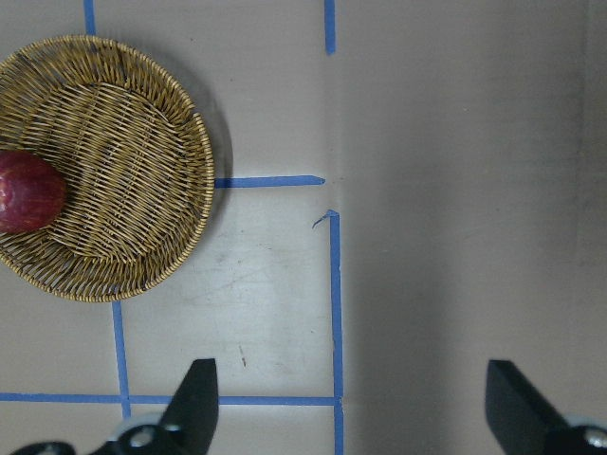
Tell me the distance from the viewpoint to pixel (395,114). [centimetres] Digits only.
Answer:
42.2
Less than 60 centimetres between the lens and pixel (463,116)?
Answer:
Yes.
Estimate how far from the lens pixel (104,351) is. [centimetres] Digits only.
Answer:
47.7
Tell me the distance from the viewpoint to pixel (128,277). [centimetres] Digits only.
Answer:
43.9
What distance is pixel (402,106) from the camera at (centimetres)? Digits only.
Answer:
42.0
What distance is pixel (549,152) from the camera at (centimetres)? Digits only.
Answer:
41.7
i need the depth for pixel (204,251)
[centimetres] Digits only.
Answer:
45.4
